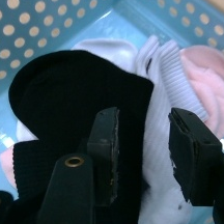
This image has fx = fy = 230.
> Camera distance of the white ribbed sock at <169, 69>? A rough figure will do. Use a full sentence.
The image puts the white ribbed sock at <169, 69> at a depth of 0.16 meters.
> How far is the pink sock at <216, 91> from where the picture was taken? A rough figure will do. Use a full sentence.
The pink sock at <216, 91> has a depth from the camera of 0.17 meters.
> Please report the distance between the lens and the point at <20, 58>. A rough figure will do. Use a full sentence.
In this image, the depth of the point at <20, 58> is roughly 0.20 meters.
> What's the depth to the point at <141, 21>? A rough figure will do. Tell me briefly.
The point at <141, 21> sits 0.22 meters from the camera.
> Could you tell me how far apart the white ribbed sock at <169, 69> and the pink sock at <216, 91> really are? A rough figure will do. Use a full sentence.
The real-world distance between the white ribbed sock at <169, 69> and the pink sock at <216, 91> is approximately 0.05 meters.
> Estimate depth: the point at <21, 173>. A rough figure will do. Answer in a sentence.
The distance between the camera and the point at <21, 173> comes out to 0.17 meters.
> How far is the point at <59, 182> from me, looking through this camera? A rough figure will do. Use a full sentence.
From the lens, the point at <59, 182> is about 0.06 meters away.
